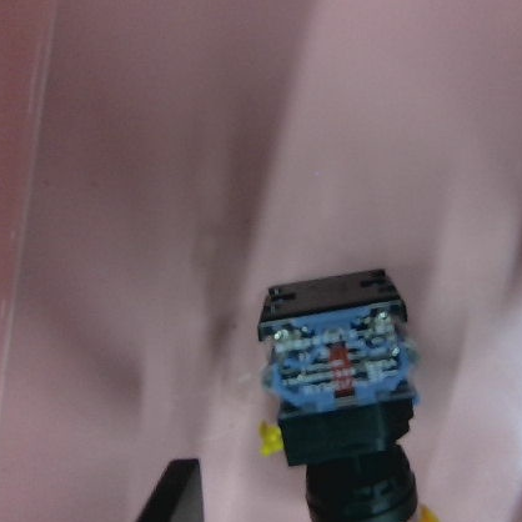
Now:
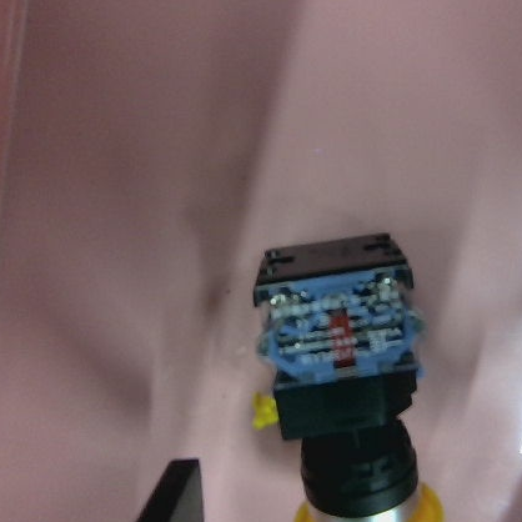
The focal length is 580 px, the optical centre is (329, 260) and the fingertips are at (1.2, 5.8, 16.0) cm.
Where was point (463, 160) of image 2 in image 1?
[450, 198]
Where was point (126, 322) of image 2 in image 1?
[138, 356]
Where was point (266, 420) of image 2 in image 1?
[272, 448]
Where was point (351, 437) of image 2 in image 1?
[352, 463]
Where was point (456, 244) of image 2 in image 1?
[444, 275]
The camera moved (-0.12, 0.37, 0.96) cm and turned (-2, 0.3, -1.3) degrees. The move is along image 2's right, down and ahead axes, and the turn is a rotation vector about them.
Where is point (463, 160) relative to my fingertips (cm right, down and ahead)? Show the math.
Match in image 1: (450, 198)
Lens distortion: small
Without the rotation = (450, 198) rotated by (2, -0.3, 1.3) degrees = (449, 180)
Parallax in y = 180 − 160 = 20 px
Pixels from centre = 180 − 260 = -80 px
Depth = (focal length × move down − pixels from centre × move ahead) ÷ parallax = (580 × 0.37 − (-80) × 0.96) ÷ 20 = (214.6 − (-76.8)) ÷ 20 = 291.4 ÷ 20 = 14.6 cm
Right of the camera = (x − centre x) × depth ÷ focal length = (463 − 329) × 14.6 ÷ 580 = 3.4 cm
Down from the camera = (y − centre y) × depth ÷ focal length = (160 − 260) × 14.6 ÷ 580 = -2.5 cm
From the fingertips = (right, down, depth) − fingertips = (3.4, -2.5, 14.6) − (1.2, 5.8, 16.0) = (2.2, -8.3, -1.4) cm
Between the fingers? no
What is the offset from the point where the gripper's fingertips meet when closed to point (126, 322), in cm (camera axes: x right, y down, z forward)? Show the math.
Match in image 1: (138, 356)
Lens distortion: small
Without the rotation = (138, 356) rotated by (2, -0.3, 1.3) degrees = (134, 331)
Parallax in y = 331 − 322 = 9 px, too small to triangulate
Depth ≈ 15.1 cm
Right of the camera = (x − centre x) × depth ÷ focal length = (126 − 329) × 15.1 ÷ 580 = -5.3 cm
Down from the camera = (y − centre y) × depth ÷ focal length = (322 − 260) × 15.1 ÷ 580 = 1.6 cm
From the fingertips = (right, down, depth) − fingertips = (-5.3, 1.6, 15.1) − (1.2, 5.8, 16.0) = (-6.5, -4.2, -0.9) cm
Between the fingers? no
